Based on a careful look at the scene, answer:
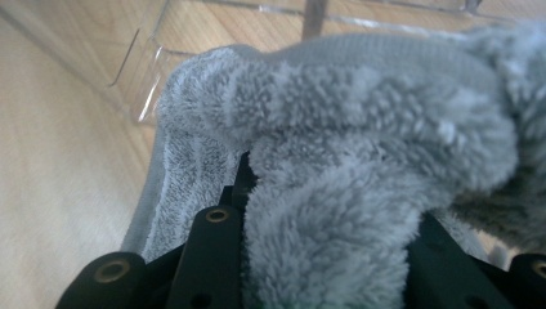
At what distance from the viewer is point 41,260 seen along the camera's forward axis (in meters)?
0.117

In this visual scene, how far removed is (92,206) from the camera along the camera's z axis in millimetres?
124

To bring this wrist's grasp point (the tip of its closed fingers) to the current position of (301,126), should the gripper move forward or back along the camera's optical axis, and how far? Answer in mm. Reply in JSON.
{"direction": "back", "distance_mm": 38}

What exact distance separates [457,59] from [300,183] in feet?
0.156

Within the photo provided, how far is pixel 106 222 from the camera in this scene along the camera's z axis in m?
0.122

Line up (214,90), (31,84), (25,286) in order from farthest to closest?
(31,84) > (25,286) > (214,90)

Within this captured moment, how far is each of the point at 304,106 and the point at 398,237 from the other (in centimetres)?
3.8

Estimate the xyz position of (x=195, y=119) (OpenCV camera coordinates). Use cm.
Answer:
(-2.8, -1.3, 10.0)

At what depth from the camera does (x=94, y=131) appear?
0.446 feet

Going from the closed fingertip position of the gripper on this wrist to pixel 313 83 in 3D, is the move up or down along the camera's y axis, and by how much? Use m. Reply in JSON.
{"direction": "up", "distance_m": 0.024}

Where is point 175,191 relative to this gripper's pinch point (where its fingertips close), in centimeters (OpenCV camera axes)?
(-4.8, 0.9, 0.1)

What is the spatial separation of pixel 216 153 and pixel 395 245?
70 millimetres

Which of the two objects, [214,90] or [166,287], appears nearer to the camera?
[166,287]

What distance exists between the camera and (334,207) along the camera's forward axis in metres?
0.064

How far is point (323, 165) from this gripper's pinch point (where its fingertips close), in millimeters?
43

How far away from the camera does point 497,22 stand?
154 mm

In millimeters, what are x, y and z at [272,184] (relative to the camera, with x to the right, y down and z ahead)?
(0, 8, 76)

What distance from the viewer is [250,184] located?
84mm

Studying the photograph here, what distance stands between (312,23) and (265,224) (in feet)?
0.413

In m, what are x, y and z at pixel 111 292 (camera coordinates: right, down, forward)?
(-0.031, 0.027, 0.053)

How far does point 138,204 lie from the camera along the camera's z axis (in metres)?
0.113

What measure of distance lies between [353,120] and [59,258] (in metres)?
0.131

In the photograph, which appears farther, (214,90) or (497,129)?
(214,90)

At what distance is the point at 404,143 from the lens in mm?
66

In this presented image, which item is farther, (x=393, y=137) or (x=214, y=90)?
(x=214, y=90)

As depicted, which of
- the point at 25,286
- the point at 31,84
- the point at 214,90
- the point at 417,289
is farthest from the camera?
the point at 31,84

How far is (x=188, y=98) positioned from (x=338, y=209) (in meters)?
0.064
